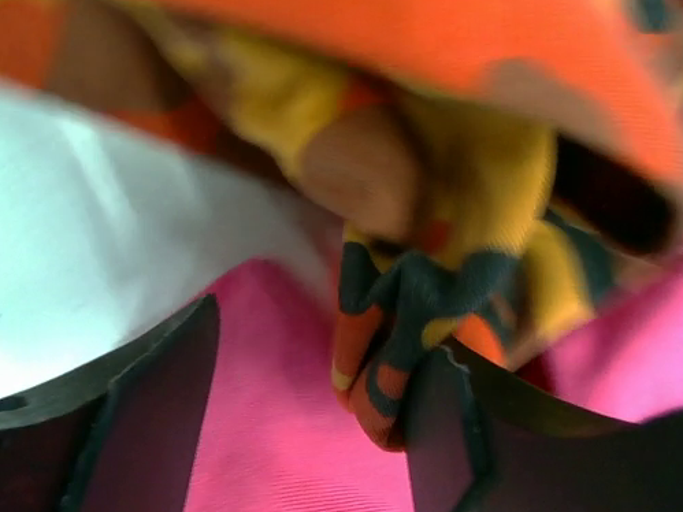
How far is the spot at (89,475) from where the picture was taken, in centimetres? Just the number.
7.0

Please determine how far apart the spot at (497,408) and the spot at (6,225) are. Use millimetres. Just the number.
155

